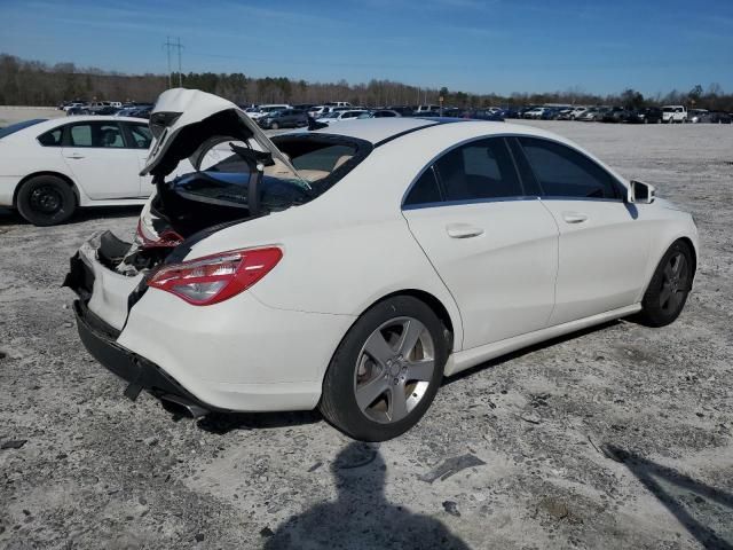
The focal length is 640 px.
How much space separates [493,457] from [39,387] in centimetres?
264

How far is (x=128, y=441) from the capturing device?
3.20 meters

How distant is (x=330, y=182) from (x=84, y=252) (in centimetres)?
154

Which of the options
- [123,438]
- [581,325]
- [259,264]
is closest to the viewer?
[259,264]

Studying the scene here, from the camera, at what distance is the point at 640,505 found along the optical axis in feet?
9.07

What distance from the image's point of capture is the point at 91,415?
136 inches

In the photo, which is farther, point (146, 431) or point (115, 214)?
point (115, 214)

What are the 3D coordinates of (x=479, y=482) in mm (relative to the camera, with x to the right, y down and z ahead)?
(511, 941, 2906)

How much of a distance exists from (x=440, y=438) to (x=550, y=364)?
132cm

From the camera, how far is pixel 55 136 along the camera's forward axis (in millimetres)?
8781

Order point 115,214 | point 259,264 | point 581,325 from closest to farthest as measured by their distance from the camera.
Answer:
point 259,264
point 581,325
point 115,214

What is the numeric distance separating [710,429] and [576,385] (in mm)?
763

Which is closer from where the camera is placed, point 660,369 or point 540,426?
point 540,426

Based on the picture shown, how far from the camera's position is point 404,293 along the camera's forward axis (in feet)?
10.2

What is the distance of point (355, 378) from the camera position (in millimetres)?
2982

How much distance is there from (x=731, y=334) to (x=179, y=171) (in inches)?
212

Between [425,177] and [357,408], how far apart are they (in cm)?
124

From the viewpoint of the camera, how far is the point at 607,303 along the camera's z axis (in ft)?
14.4

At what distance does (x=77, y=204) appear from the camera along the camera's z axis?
895cm

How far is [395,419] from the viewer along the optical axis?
10.5 ft

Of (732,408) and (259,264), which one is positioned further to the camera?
(732,408)

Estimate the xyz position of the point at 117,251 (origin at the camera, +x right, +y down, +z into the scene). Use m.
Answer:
(-1.38, -0.13, 3.55)

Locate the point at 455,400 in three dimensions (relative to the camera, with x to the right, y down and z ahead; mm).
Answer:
(513, 725, 3711)
